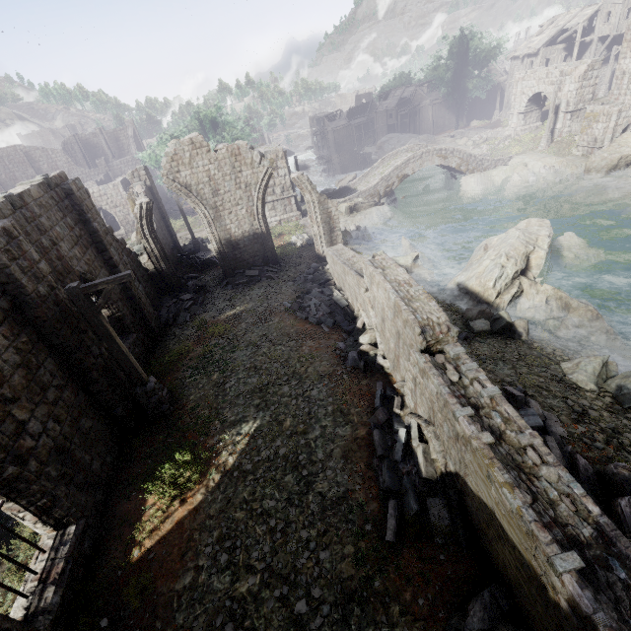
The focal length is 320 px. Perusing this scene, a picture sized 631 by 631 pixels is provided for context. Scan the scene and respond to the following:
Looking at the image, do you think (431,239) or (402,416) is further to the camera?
(431,239)

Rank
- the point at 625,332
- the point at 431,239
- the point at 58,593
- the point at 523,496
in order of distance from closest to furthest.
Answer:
the point at 523,496
the point at 58,593
the point at 625,332
the point at 431,239

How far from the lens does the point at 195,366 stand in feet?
40.1

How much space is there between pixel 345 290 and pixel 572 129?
115ft

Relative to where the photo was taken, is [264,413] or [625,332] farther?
[625,332]

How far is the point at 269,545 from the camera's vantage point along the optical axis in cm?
629

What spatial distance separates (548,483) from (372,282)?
21.6 ft

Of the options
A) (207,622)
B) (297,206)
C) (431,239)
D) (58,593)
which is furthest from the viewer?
(297,206)

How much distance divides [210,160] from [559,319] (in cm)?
1728

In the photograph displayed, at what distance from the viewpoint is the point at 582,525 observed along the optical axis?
370 cm

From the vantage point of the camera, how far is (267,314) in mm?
14602

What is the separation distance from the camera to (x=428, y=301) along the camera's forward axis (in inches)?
299

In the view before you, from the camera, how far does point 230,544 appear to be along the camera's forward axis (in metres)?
6.45

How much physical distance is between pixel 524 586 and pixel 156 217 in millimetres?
26088

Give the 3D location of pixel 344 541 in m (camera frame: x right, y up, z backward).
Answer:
(0.56, -4.33, -6.04)

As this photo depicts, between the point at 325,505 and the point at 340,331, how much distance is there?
668 centimetres

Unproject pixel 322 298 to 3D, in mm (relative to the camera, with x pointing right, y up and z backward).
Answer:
(330, 769, -14062)

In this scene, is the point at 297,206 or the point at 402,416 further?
the point at 297,206

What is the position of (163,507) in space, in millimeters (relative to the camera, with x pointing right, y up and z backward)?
(-3587, -4516, -7430)

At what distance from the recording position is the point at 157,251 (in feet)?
56.1

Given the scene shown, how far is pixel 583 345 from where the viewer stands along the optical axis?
11.7m

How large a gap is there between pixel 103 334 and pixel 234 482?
5262 millimetres

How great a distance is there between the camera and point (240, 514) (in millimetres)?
6957
